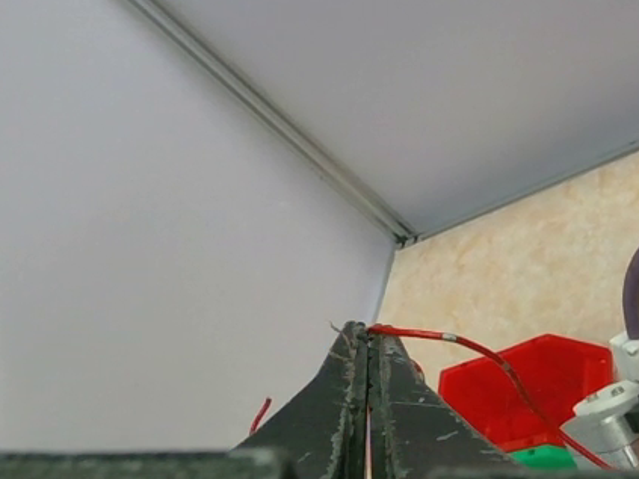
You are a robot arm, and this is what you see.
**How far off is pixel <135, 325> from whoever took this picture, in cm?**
Approximately 81.1 cm

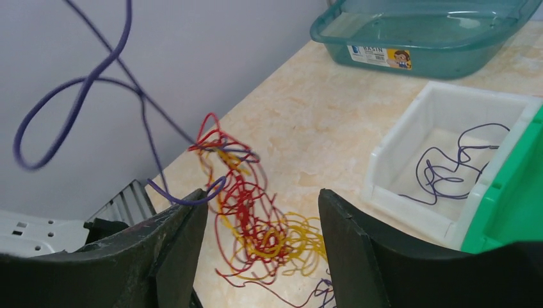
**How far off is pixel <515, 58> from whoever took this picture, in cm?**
Approximately 43.3 cm

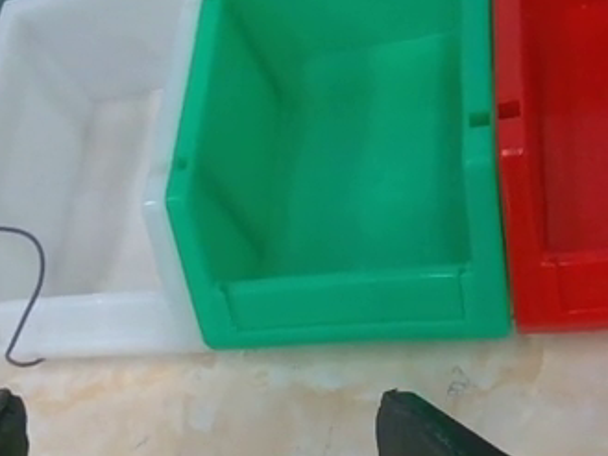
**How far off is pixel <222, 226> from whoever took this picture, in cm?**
Approximately 32.7 cm

